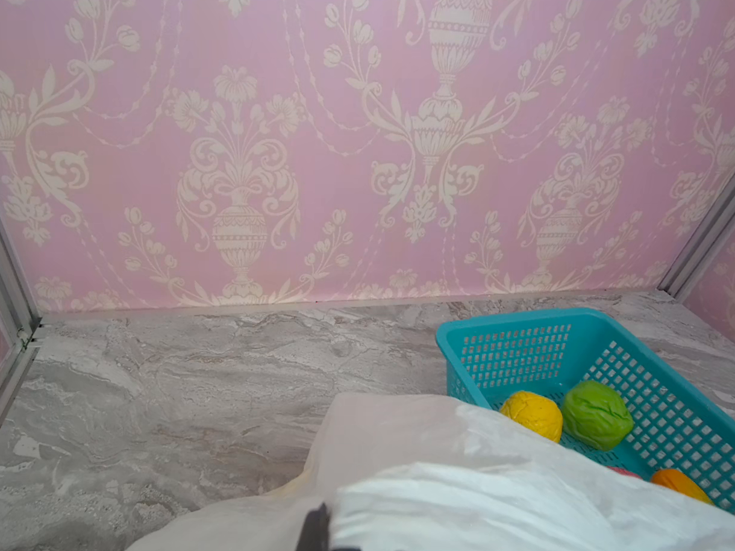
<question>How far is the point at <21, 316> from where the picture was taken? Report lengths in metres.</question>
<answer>0.548 m</answer>
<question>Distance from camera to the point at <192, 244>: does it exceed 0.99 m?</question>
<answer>no</answer>
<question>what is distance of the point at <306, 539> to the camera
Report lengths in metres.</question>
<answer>0.078 m</answer>
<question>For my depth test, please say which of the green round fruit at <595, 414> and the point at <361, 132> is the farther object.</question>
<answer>the point at <361, 132></answer>
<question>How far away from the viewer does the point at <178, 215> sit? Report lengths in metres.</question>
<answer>0.563 m</answer>
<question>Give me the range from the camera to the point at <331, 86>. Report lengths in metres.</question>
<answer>0.532 m</answer>
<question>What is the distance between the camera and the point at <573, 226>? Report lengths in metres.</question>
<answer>0.768 m</answer>
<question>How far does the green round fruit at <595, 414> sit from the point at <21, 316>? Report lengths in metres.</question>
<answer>0.780 m</answer>
